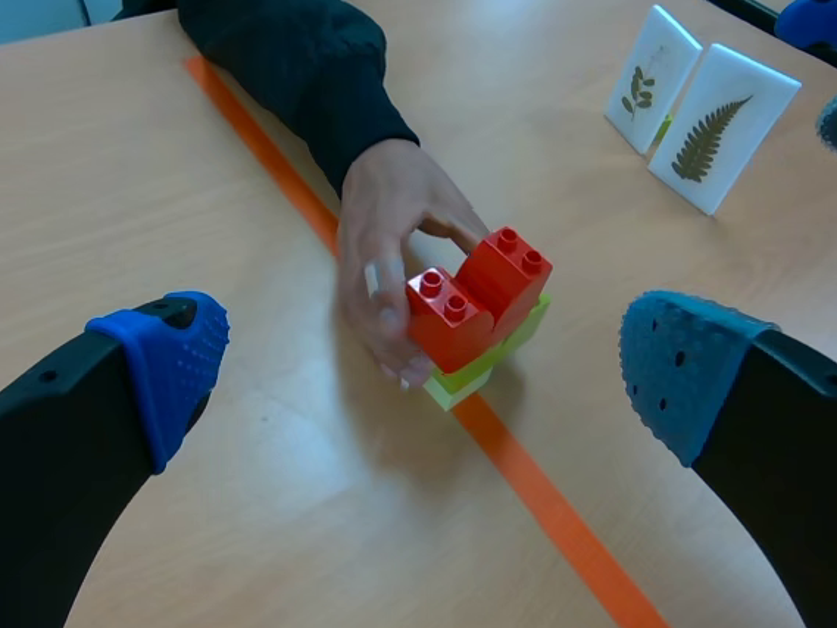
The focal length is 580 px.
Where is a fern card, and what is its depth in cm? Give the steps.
Location: (711, 128)
Endpoints: (674, 188), (758, 62)
Apparent span = √((758 − 674)² + (188 − 62)²) = 151 px
Actual span ≈ 10.3 cm
Distance from the camera = focal length × actual span / apparent span = 580 × 10.3 / 151 = 39.6 cm
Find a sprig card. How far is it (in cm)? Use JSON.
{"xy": [642, 80], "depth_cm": 47.2}
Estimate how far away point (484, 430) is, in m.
0.315
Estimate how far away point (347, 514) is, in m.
0.284
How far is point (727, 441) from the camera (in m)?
0.089
